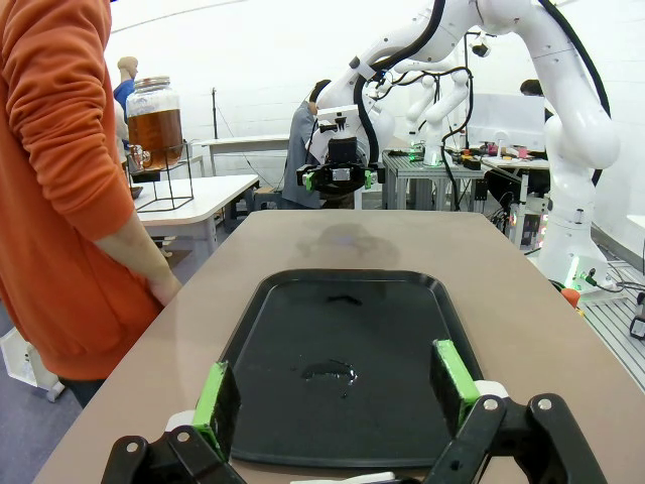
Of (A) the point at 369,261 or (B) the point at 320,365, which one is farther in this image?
(A) the point at 369,261

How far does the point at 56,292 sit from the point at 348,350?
401 mm

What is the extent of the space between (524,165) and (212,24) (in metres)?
3.674

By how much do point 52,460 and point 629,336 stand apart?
90.3 centimetres

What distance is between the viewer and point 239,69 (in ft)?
12.149

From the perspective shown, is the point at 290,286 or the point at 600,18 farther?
the point at 600,18

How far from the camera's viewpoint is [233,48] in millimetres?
3599

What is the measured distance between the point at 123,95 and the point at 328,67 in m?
2.358

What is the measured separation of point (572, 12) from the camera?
245.9 cm

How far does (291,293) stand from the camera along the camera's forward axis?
50.6 centimetres

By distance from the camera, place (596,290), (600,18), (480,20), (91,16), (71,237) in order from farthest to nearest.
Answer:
(600,18), (596,290), (480,20), (71,237), (91,16)

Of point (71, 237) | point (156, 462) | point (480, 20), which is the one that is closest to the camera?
point (156, 462)

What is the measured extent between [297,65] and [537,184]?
2.880 meters

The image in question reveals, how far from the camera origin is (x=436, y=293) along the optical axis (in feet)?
1.595

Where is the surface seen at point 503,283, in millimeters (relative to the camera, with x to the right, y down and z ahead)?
(264, 33, 521)

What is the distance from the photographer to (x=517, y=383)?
33.0cm

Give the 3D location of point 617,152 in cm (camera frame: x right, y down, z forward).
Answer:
(56.6, -21.8, 54.2)

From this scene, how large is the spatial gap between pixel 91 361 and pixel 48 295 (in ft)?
0.431

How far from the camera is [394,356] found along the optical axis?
1.245ft

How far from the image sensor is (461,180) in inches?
95.63

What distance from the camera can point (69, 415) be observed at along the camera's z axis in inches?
45.15

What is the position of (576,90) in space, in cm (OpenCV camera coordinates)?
(47.5, -33.4, 53.8)

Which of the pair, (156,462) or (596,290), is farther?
(596,290)
